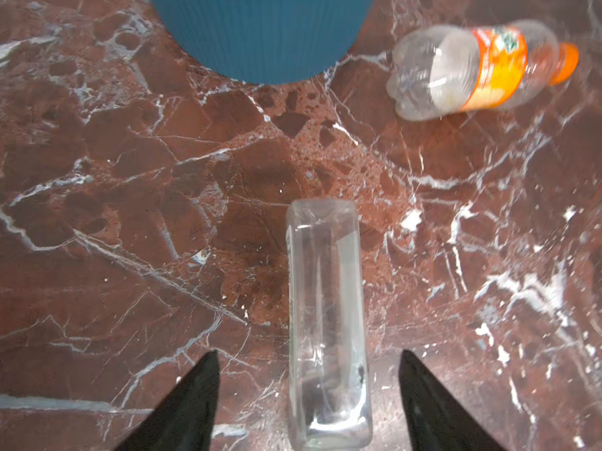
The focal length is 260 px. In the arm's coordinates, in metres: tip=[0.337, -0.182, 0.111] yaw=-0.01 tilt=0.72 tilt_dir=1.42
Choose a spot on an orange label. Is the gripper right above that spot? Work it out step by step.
Orange label: pixel (502, 42)
Where the gripper would land: (289, 329)
Offset right in the picture ≈ 0.151 m
Offset up in the picture ≈ 0.190 m
Picture right, in the arm's axes = (cos(yaw), sin(yaw)) = (cos(-0.01), sin(-0.01)) = (1.000, -0.010)
Picture up, in the arm's axes = (-sin(yaw), cos(yaw)) = (0.010, 1.000)
Move = offset right * picture right + offset up * picture up = 0.151 * (1.000, -0.010) + 0.190 * (0.010, 1.000) = (0.153, 0.188) m
Target = tip + move = (0.337, -0.182) + (0.153, 0.188) = (0.490, 0.006) m
Length of the move = sqrt(0.153^2 + 0.188^2) = 0.242 m
Lined up (within 0.02 m)? 0.242 >= 0.02, so no
